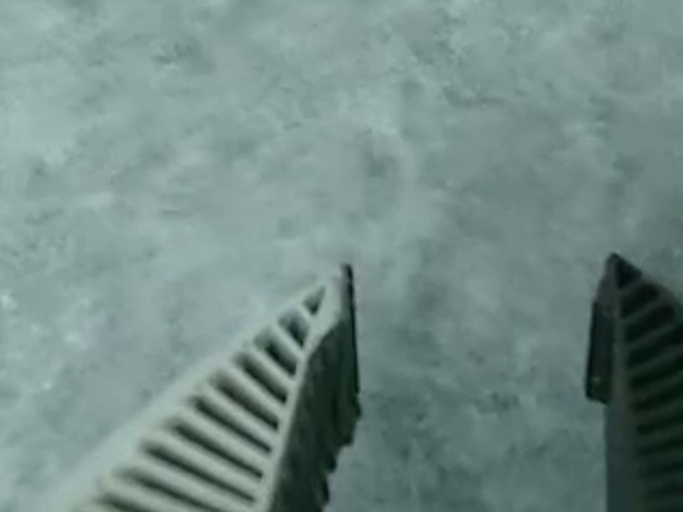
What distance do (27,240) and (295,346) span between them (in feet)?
0.177

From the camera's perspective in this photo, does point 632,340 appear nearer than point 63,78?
Yes

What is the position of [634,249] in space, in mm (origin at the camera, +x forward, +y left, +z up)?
(157, -48, 1)

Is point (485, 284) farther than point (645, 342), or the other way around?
point (485, 284)

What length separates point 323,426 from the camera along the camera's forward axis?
0.115 m

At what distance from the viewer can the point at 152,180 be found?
0.149 m

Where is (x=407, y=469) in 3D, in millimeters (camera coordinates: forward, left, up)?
(153, -10, -33)

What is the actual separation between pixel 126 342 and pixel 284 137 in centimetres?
3.8

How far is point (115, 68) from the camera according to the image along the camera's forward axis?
149mm

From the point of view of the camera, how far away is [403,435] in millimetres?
153

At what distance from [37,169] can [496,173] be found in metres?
0.068

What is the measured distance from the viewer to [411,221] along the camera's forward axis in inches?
6.03

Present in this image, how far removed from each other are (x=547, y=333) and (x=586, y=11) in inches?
2.10

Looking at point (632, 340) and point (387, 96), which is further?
point (387, 96)

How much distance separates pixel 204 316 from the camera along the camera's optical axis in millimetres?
150

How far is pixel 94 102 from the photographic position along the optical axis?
14.9cm

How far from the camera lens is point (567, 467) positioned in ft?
0.511

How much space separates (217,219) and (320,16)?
0.035 m

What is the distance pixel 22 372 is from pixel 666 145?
0.105 m

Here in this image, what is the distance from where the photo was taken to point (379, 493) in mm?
153

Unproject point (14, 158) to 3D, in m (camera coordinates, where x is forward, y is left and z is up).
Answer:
(0.147, 0.047, 0.014)
